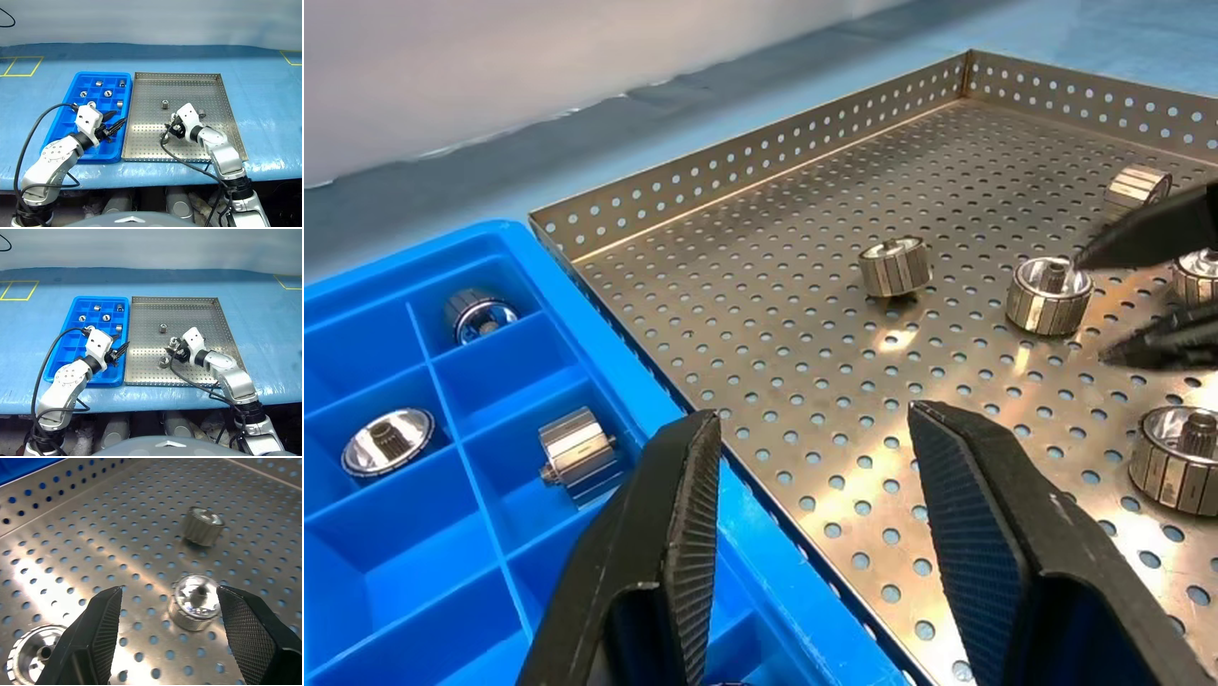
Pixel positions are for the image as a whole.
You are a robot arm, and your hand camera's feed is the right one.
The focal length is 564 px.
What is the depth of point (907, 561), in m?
0.212
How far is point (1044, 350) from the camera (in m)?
0.285
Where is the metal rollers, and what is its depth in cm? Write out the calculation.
Position in the image: (892, 267)
Opposite edges: (862, 274), (926, 261)
Span in pixels = √((926 − 862)² + (274 − 261)²) = 65 px
Physical span ≈ 3.5 cm
Depth = focal length × physical span ÷ span in pixels = 564 × 3.5 ÷ 65 = 30.4 cm
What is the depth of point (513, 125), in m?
0.665
